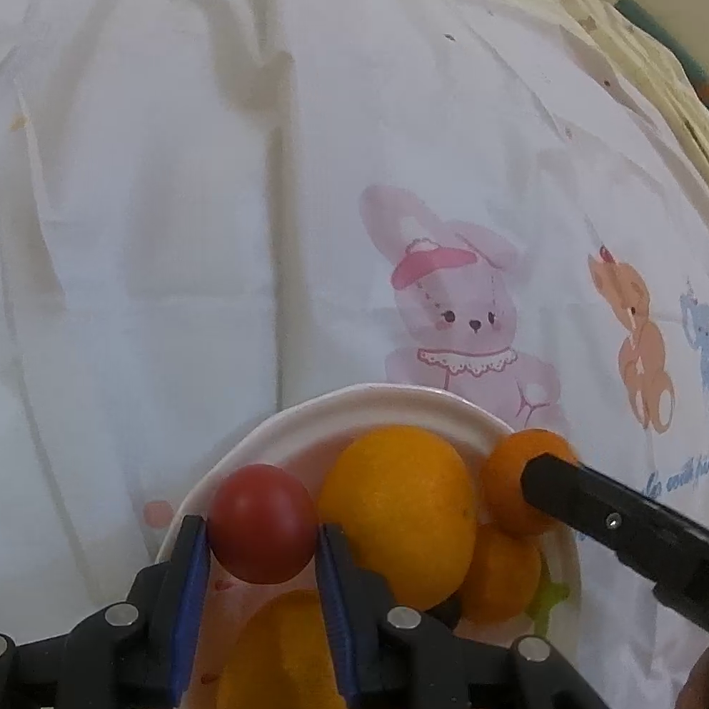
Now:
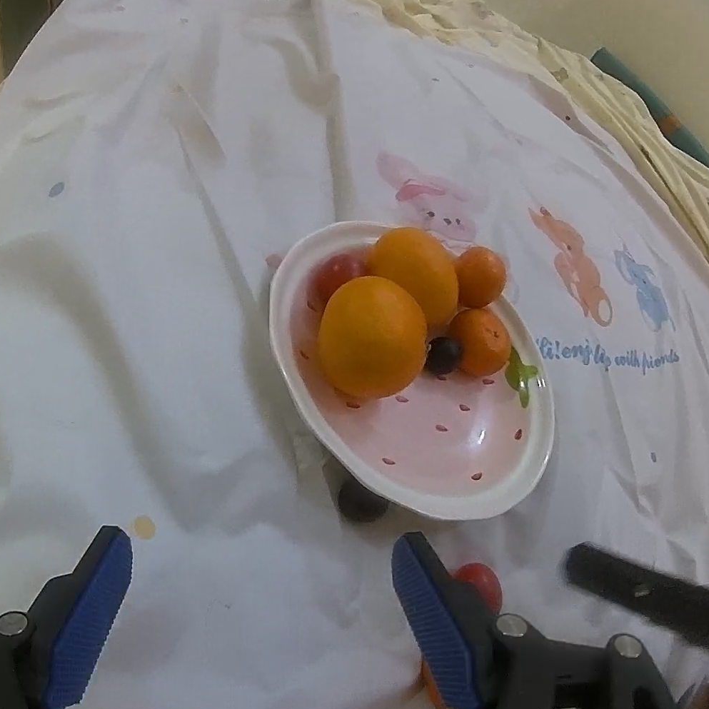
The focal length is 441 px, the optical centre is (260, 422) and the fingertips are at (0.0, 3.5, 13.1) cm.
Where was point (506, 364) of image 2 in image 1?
[530, 598]
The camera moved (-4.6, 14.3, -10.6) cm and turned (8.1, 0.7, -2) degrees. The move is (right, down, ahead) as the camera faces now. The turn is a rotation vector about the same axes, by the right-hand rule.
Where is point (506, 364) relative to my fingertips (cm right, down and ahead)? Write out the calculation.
In image 1: (530, 598)
Lens distortion: too large to triangulate
Estimated depth ≈ 27.1 cm
Right of the camera ≈ 17.1 cm
Down from the camera ≈ -4.1 cm
From the fingertips = (right, down, depth) − fingertips = (17.1, -4.1, 27.1) − (0.0, 3.5, 13.1) = (17.1, -7.6, 14.0) cm
Between the fingers? no
